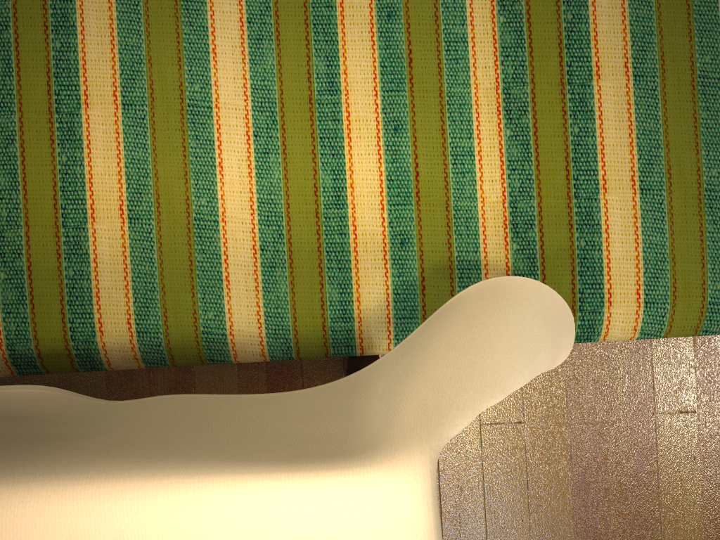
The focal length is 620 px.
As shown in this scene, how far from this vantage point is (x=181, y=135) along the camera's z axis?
0.92m

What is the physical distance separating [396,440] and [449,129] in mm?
532

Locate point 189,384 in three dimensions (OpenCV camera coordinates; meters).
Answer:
(-0.35, 0.23, 1.27)

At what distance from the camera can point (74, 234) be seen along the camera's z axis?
924 millimetres

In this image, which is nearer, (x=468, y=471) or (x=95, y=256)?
(x=95, y=256)

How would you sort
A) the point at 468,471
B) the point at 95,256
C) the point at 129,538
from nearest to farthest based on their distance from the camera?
the point at 129,538 < the point at 95,256 < the point at 468,471

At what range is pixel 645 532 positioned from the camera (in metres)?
1.27

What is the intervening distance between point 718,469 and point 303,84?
44.1 inches

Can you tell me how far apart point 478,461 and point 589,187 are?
0.63 meters

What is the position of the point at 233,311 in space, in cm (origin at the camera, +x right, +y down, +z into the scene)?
(-19, 6, 93)

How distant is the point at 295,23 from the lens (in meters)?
0.93

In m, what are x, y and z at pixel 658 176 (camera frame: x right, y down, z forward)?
(0.44, -0.14, 0.93)

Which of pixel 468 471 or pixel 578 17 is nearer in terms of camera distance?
pixel 578 17

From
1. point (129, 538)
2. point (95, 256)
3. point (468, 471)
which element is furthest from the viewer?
point (468, 471)

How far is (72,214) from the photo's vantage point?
92 centimetres

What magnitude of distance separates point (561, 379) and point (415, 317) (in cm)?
50

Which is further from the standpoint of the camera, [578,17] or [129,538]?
[578,17]

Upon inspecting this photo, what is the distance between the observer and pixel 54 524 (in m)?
0.51

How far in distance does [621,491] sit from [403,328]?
0.68 metres

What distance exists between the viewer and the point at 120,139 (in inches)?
36.4

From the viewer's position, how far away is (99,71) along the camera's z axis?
0.92 metres

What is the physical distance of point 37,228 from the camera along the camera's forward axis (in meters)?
0.92

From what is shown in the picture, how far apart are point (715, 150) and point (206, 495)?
86 cm
